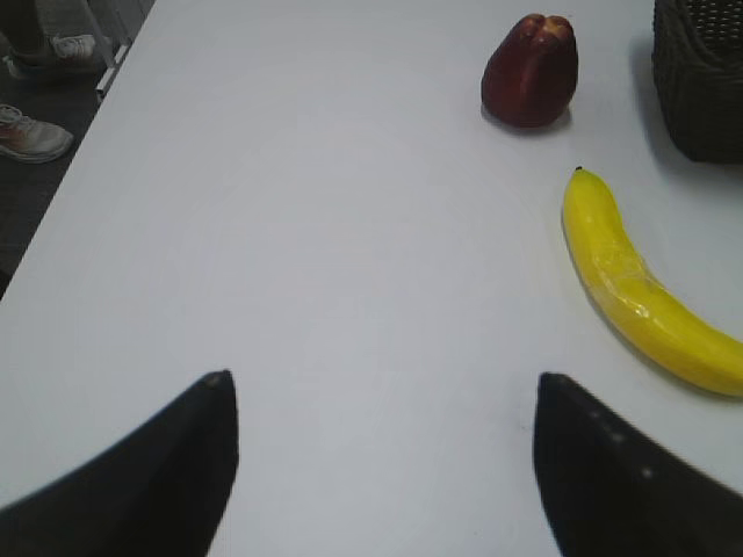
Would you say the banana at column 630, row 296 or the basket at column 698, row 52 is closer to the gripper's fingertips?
The banana
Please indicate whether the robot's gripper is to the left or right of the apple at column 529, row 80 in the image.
Left
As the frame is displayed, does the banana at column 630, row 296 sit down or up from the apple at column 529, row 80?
Down
